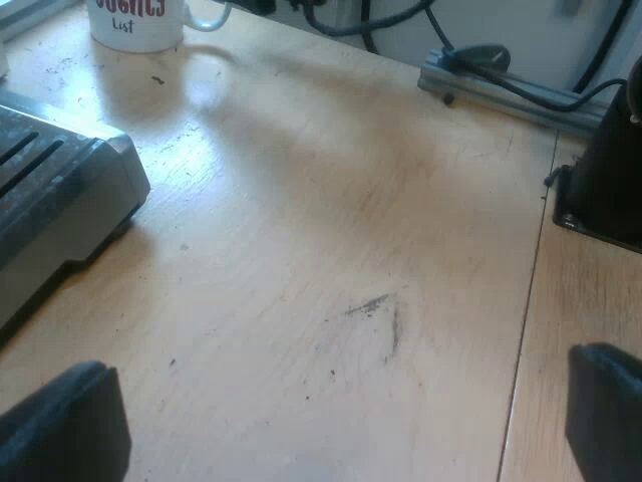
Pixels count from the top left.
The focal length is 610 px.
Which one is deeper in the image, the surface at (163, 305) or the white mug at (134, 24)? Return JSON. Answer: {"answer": "white mug at (134, 24)"}
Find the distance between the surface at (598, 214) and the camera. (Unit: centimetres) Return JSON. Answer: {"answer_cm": 43.8}
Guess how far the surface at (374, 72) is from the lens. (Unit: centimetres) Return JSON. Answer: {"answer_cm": 57.0}
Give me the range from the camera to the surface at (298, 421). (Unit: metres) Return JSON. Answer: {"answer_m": 0.307}
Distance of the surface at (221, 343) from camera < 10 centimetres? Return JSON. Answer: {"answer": false}
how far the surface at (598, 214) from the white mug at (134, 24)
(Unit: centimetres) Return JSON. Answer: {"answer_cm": 39.9}
